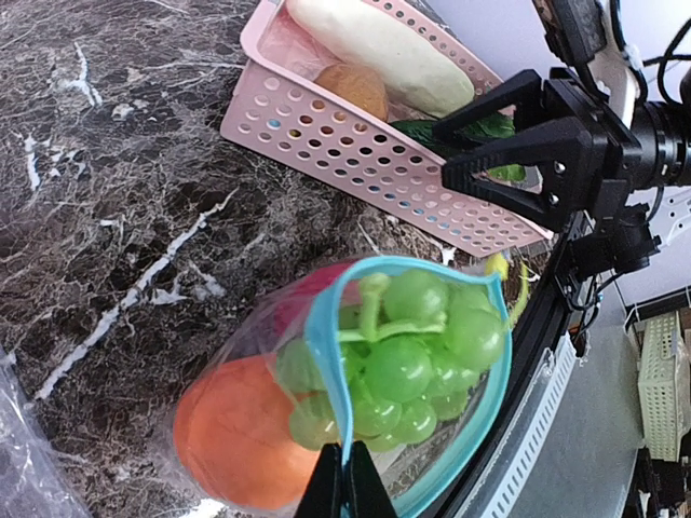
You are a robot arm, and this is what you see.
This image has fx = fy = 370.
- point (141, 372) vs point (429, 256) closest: point (141, 372)
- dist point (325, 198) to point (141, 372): 6.9 inches
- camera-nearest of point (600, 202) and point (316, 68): point (600, 202)
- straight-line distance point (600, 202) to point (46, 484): 12.3 inches
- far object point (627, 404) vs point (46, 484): point (627, 404)
